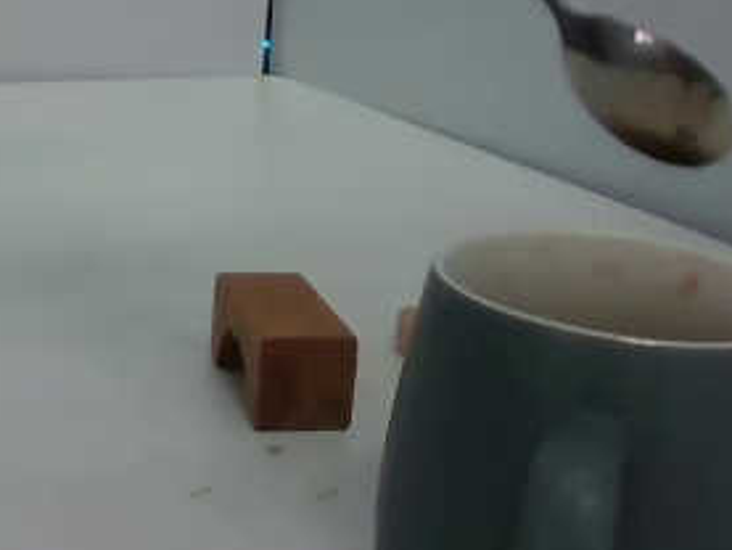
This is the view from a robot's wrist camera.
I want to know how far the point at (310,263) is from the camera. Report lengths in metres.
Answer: approximately 0.643 m
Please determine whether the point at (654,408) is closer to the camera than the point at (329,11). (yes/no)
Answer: yes
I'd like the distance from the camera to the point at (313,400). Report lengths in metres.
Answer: approximately 0.475 m
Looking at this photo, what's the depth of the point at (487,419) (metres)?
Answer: approximately 0.329 m
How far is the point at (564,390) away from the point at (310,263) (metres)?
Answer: approximately 0.332 m
